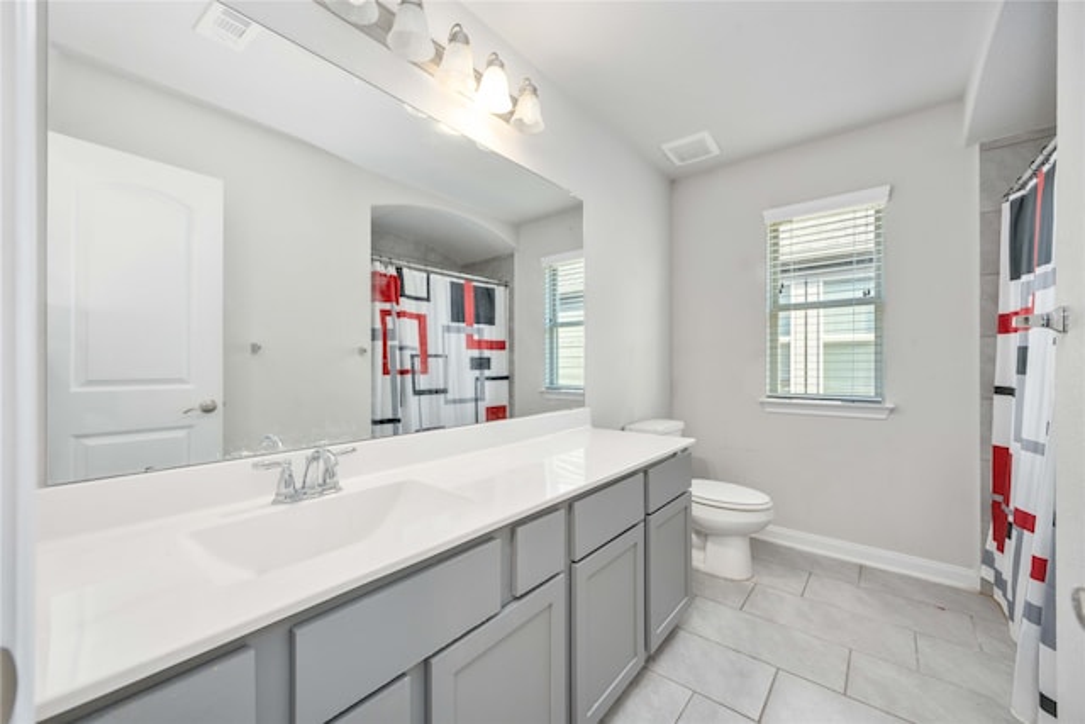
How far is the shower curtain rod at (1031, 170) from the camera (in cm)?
173.4
